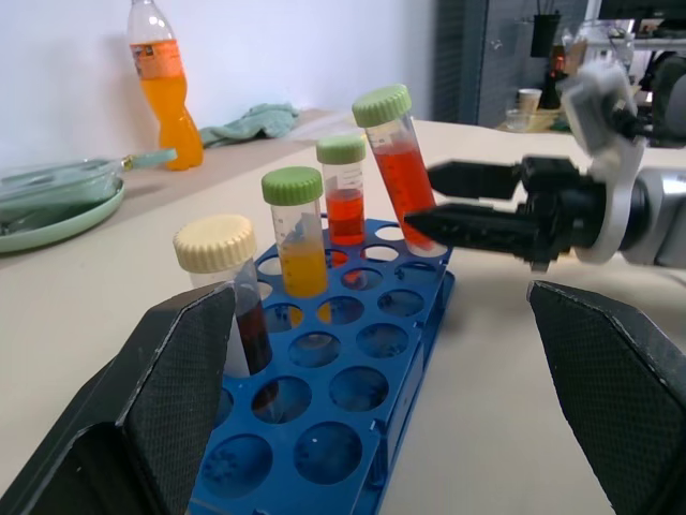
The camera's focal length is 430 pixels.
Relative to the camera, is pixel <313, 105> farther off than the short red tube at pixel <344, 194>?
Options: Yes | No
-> Yes
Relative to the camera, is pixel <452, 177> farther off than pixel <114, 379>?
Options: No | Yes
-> Yes
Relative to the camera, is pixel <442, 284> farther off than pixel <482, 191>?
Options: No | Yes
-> No
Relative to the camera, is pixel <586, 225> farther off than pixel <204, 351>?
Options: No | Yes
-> Yes
